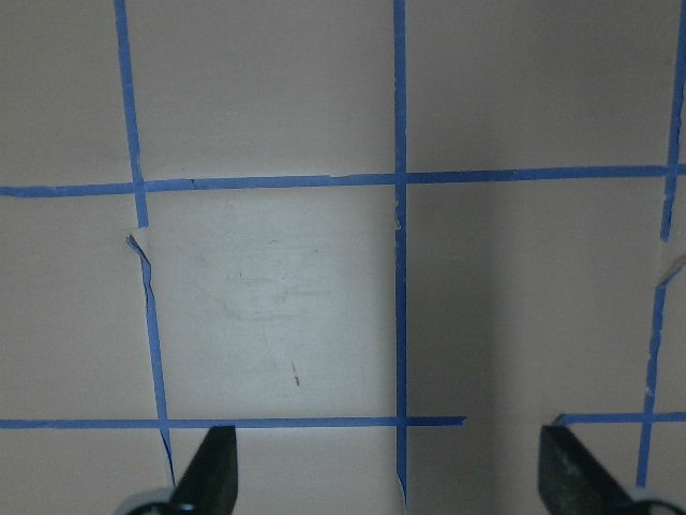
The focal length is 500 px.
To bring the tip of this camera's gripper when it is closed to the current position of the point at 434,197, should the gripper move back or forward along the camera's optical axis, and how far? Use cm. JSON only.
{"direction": "forward", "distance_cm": 29.2}

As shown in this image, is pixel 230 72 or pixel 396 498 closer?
pixel 230 72

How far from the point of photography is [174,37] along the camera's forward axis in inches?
16.97

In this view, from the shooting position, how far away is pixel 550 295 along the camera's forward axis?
467mm

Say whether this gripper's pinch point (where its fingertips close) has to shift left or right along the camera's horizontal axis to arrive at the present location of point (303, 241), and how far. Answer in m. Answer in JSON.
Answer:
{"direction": "left", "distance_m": 0.053}

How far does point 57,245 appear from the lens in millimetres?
471

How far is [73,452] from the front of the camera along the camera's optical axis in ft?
1.688

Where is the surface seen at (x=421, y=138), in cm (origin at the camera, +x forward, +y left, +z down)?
(44.2, -6.6, -10.5)

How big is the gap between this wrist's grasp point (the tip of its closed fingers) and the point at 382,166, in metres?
0.320

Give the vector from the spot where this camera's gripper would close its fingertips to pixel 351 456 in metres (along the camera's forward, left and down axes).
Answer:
(0.346, 0.008, 0.146)

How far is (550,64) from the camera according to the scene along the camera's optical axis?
0.427m

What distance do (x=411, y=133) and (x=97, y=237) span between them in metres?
0.309

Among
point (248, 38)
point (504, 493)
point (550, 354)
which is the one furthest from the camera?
point (504, 493)

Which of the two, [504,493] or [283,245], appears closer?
[283,245]

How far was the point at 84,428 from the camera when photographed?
50.9 centimetres

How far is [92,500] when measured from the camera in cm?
52.5

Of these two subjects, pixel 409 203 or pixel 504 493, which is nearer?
pixel 409 203

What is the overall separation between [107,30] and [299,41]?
0.553ft

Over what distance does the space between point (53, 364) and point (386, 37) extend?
0.448m

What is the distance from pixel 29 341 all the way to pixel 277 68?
0.361 meters

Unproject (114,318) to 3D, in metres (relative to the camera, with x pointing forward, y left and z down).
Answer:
(0.484, 0.228, 0.060)

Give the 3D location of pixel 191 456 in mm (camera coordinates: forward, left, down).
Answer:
(512, 161, 206)

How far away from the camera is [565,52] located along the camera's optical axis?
0.424m

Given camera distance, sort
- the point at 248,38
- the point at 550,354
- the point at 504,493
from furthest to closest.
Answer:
the point at 504,493 → the point at 550,354 → the point at 248,38

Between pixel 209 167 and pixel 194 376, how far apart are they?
0.675 feet

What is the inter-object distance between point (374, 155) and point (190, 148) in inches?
6.58

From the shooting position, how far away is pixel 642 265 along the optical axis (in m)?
0.459
